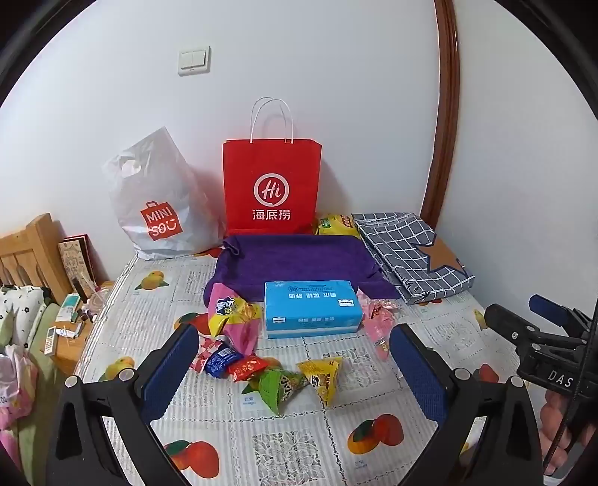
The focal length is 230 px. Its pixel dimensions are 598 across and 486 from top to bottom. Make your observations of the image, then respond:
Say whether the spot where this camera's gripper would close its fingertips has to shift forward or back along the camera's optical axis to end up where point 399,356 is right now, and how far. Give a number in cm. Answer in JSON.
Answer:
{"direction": "back", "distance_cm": 3.4}

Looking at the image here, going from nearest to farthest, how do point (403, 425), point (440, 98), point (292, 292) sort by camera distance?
point (403, 425)
point (292, 292)
point (440, 98)

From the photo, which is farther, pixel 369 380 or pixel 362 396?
pixel 369 380

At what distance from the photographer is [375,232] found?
0.638 meters

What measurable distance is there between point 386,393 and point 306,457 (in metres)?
0.149

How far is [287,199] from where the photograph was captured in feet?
1.811

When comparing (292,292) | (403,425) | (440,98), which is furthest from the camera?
(440,98)

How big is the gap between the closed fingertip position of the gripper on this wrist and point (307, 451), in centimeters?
21.9

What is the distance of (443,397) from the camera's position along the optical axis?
0.056 meters

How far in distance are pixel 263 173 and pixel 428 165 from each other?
1.964 ft

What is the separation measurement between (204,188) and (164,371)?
24.66 inches

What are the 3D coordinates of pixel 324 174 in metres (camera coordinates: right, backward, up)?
(0.089, -0.651, 0.256)

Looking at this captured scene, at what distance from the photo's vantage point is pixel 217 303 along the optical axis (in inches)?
13.73

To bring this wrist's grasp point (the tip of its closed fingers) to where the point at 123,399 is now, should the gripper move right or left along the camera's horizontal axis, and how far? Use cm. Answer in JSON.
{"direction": "left", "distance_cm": 5.6}

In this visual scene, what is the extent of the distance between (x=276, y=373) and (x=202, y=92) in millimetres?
655

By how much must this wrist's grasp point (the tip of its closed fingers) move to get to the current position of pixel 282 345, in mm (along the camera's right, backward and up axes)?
(-20, -225, -105)

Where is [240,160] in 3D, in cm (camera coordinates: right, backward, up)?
(-12.3, -48.1, 22.6)

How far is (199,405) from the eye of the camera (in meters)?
0.249

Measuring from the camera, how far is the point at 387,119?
577 millimetres

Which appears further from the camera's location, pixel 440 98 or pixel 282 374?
pixel 440 98

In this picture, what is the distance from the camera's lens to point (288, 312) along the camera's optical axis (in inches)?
13.54

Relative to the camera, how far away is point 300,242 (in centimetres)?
59.9

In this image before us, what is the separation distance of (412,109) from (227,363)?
2.778 ft

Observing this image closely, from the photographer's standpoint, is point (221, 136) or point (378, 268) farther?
point (221, 136)

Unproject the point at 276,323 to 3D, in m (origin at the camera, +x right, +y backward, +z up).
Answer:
(-0.027, -0.341, -0.097)

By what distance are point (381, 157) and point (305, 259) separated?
1.374 feet

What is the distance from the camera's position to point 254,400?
267 mm
